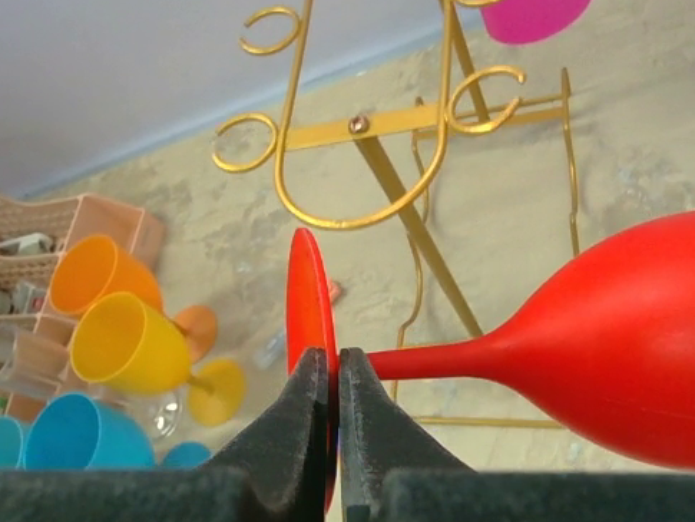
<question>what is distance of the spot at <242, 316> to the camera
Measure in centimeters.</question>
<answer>69.7 cm.</answer>
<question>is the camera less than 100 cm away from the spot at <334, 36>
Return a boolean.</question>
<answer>True</answer>
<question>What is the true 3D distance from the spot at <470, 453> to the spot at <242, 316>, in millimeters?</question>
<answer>300 mm.</answer>
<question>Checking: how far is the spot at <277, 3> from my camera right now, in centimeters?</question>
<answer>73.7 cm.</answer>
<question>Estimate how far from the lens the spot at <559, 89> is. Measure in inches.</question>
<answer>25.7 in.</answer>
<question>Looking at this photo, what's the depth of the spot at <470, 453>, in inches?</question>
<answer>20.6 in.</answer>
